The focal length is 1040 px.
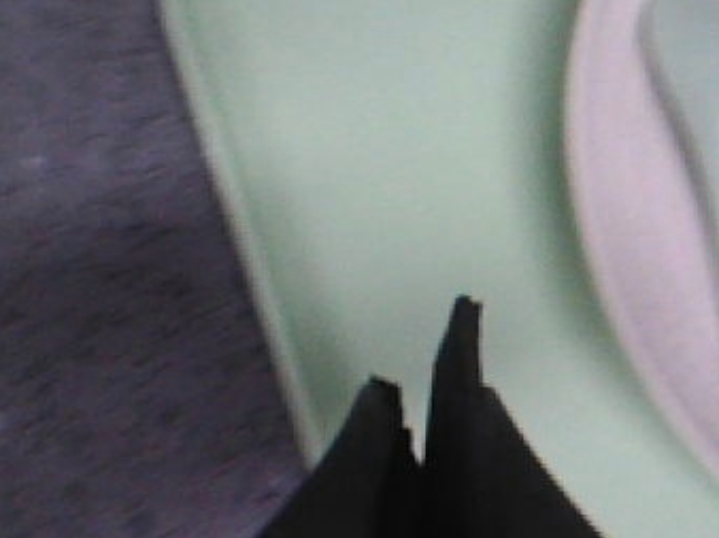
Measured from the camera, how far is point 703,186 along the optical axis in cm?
27.1

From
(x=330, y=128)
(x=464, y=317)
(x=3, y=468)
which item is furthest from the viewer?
(x=330, y=128)

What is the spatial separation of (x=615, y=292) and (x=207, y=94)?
10.7 centimetres

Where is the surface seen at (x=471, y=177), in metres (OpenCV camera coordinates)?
(0.029, -0.024, 0.266)

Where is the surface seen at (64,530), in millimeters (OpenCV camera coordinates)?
(-64, 57, 238)

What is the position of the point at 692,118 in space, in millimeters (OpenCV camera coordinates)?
(87, -39, 266)

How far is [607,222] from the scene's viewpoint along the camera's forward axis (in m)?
0.262

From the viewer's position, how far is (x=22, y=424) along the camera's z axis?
239 millimetres

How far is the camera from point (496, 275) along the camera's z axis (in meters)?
0.264

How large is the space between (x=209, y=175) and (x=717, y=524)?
158 mm

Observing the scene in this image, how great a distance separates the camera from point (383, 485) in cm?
9.8

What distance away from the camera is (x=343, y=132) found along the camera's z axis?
0.259 metres

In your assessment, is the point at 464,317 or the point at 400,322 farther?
the point at 400,322

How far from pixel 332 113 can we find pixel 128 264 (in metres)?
0.061

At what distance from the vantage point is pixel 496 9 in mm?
273

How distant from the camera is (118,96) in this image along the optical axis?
251mm

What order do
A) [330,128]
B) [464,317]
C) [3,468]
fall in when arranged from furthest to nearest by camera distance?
1. [330,128]
2. [3,468]
3. [464,317]

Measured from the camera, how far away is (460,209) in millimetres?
264

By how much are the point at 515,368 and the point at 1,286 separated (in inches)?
4.84

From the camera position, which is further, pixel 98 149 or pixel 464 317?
pixel 98 149

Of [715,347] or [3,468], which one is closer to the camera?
[3,468]

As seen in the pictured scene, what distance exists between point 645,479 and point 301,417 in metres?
0.093

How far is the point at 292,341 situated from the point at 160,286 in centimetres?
3.3
